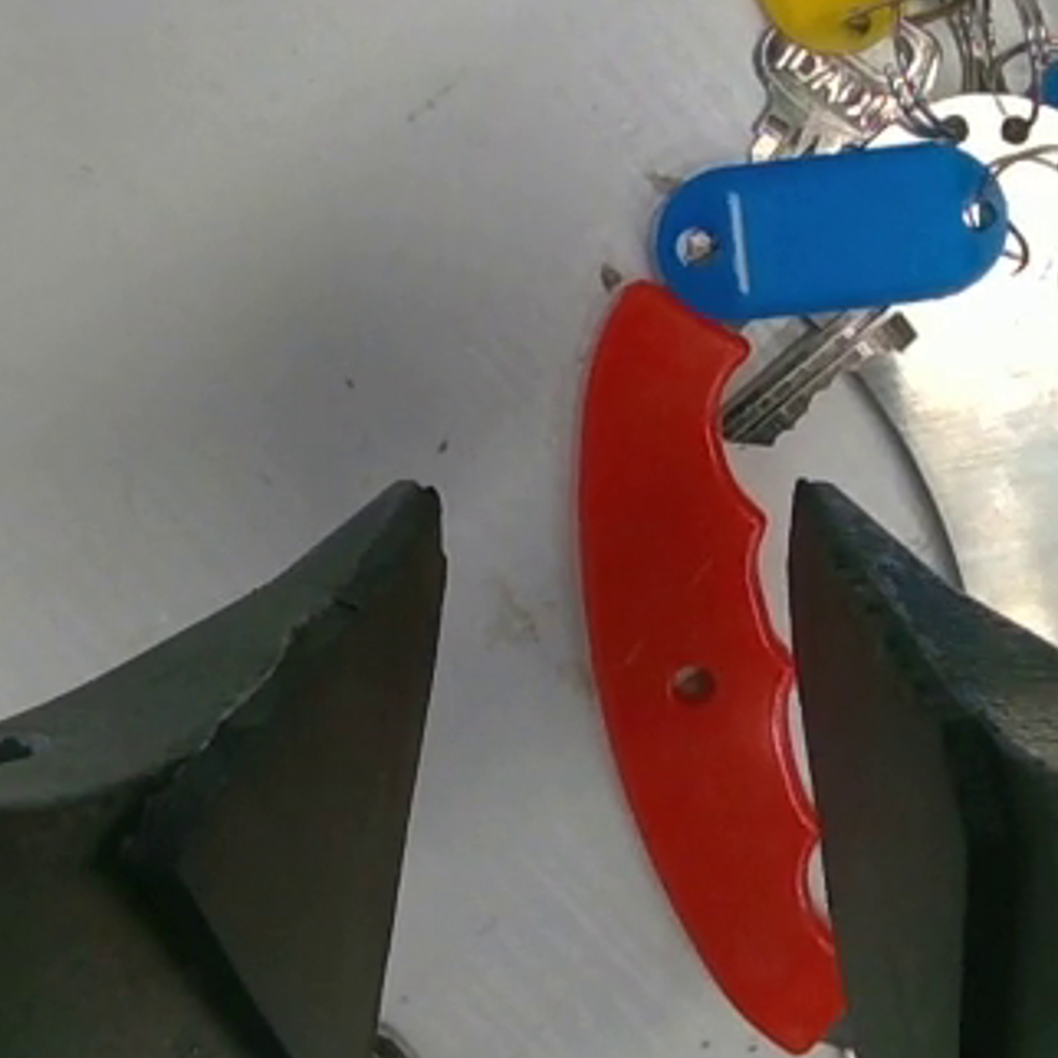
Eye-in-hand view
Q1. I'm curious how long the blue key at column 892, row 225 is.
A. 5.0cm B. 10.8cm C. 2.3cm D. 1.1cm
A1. A

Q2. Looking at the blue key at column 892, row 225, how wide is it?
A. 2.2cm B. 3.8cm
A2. A

